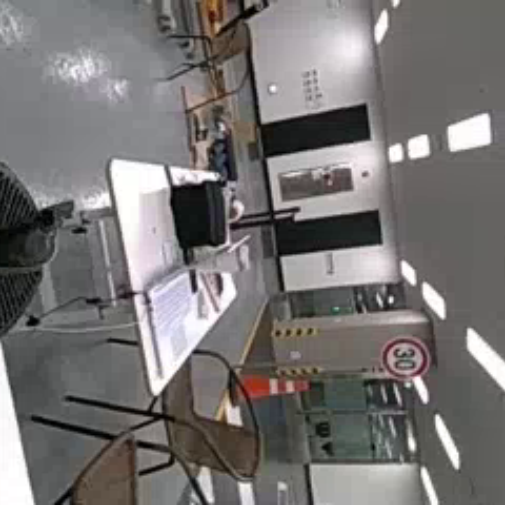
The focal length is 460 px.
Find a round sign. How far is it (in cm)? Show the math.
Pixel: (407, 352)
Endpoints: (381, 358), (430, 358)
Size in pixels = 430 - 381 = 49 px
Physical size ≈ 45.4 cm
Depth = focal length · physical size / size in pixels = 460 · 45.4 / 49 = 426.2 cm
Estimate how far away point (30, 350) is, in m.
1.792
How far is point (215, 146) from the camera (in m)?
5.364
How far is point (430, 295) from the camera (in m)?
7.320
